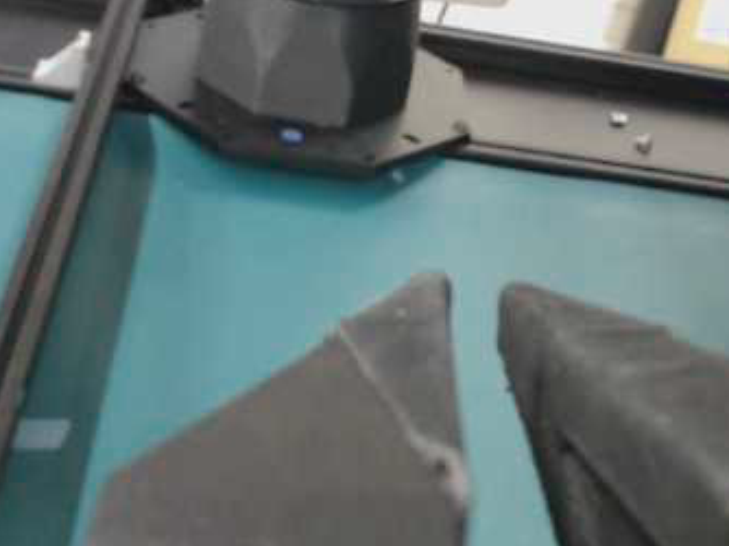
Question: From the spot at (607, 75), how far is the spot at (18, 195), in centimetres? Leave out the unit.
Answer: 41.9

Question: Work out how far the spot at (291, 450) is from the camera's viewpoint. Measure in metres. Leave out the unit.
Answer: 0.092

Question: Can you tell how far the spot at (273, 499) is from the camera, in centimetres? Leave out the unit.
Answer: 8.5

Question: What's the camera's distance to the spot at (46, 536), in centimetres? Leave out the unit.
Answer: 52.1

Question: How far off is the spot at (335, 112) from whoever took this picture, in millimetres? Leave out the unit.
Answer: 791

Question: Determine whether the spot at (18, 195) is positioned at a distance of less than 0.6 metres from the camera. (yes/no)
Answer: No.

